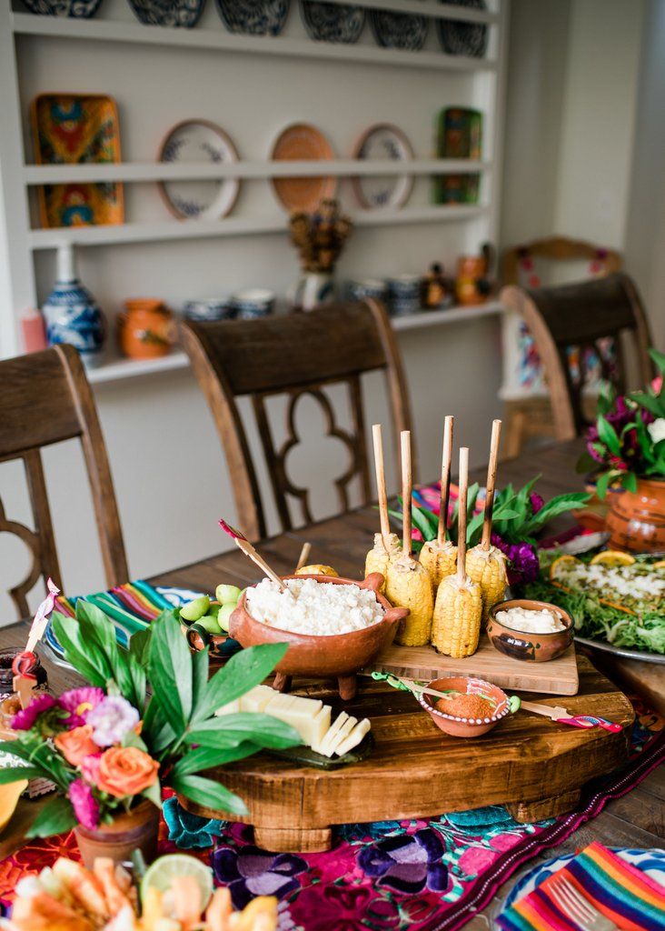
Input: depth of the corn on the cob on stick seen at (410, 570)
Report lengths in meters. Return JSON.
Output: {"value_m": 1.68}
Input: Let me know the length of the blue and white ceramic vase seen at (74, 312). Report lengths in meters. Return JSON.
Output: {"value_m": 0.26}
Input: Can you estimate how long the white crumbled cheese seen at (313, 607) is? Report lengths in meters. Return JSON.
Output: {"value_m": 0.16}
Input: Longest side of the corn on the cob on stick seen at (410, 570) — how long? Report lengths in meters. Return JSON.
Output: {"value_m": 0.25}
Input: Figure out whether the white crumbled cheese seen at (313, 607) or the blue and white ceramic vase seen at (74, 312) is nearer the camera. Return JSON.
Output: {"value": "white crumbled cheese"}
Input: I need the width of the wooden skewer stick seen at (461, 515). Report lengths in meters. Return JSON.
Output: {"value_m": 0.01}
Input: Please work out how wide the clay bowl with crema seen at (322, 647) is. Report lengths in meters. Return JSON.
Output: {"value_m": 0.18}
Input: What distance is the clay bowl with crema seen at (322, 647) from the camera at? Report lengths in meters. Return JSON.
Output: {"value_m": 1.55}
